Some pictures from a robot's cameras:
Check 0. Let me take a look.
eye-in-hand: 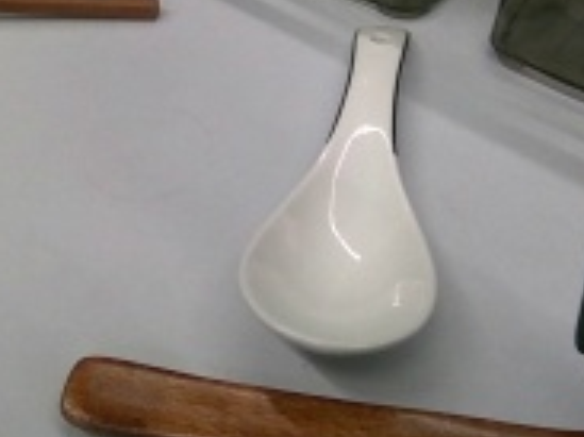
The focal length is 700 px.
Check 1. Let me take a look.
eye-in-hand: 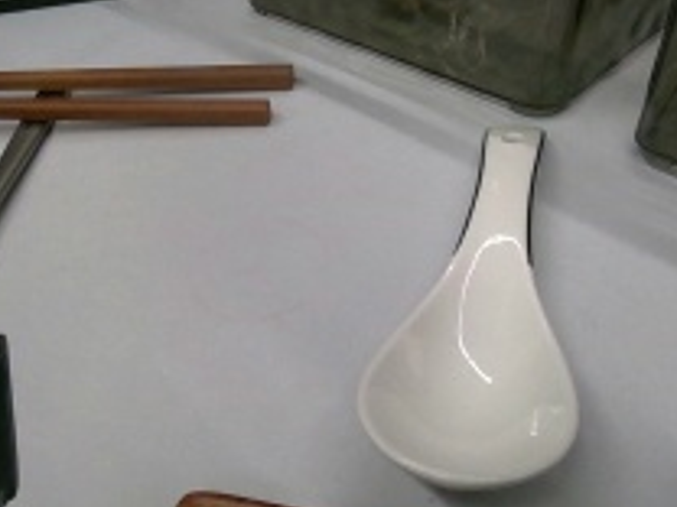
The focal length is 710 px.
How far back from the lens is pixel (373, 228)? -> 0.201m
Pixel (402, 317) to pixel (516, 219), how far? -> 0.037m
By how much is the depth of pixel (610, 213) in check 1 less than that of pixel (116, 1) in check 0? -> 0.046m
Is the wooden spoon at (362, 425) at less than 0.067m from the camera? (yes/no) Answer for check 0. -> no
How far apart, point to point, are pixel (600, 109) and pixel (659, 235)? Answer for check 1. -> 0.057m
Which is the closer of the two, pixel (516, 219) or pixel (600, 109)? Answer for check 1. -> pixel (516, 219)
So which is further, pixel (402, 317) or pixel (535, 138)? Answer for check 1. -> pixel (535, 138)
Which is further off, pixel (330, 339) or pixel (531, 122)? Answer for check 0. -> pixel (531, 122)
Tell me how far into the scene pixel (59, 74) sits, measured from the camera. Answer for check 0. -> 0.226m
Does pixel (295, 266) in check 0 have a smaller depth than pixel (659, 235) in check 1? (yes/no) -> yes
